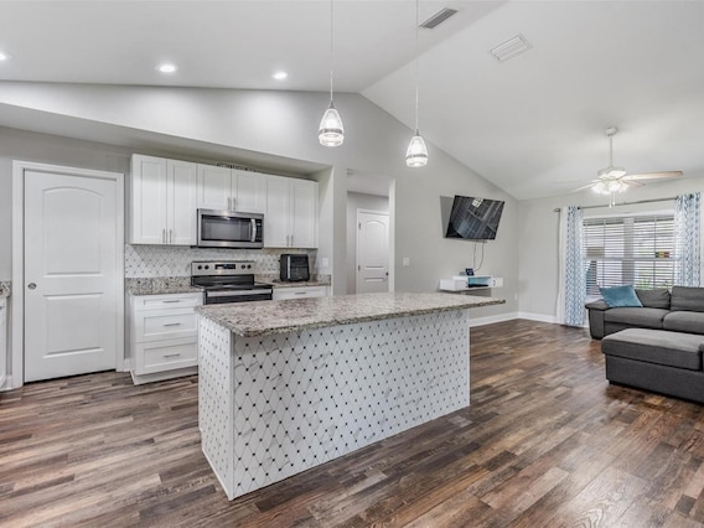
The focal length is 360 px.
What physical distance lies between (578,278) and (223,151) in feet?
20.0

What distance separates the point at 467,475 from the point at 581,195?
6077mm

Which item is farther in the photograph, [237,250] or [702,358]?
[237,250]

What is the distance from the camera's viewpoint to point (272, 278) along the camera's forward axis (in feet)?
15.3

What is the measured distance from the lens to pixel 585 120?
15.1ft

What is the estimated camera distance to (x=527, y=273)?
288 inches

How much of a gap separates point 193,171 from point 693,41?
4807 millimetres

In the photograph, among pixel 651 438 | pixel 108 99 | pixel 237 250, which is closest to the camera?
pixel 651 438

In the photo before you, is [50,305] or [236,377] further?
[50,305]

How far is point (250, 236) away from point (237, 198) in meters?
0.45

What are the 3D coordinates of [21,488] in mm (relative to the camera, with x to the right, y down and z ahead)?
(-1742, 1185, 1850)

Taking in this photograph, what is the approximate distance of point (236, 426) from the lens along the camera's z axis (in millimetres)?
1831

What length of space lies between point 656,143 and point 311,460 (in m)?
5.58

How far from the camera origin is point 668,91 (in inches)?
153

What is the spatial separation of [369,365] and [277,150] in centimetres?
271

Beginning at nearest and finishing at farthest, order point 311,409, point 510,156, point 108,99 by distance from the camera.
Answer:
point 311,409, point 108,99, point 510,156

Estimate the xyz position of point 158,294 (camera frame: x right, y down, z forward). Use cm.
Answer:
(-189, 29, 347)

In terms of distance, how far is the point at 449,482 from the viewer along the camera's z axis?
2013 millimetres

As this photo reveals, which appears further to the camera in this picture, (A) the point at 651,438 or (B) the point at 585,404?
(B) the point at 585,404

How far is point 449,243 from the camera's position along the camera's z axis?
20.1 feet

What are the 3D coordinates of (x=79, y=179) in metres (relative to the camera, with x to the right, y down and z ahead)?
(-2.74, -0.85, 3.55)

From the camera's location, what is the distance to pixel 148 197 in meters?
3.58

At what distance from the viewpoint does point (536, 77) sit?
4.07 m
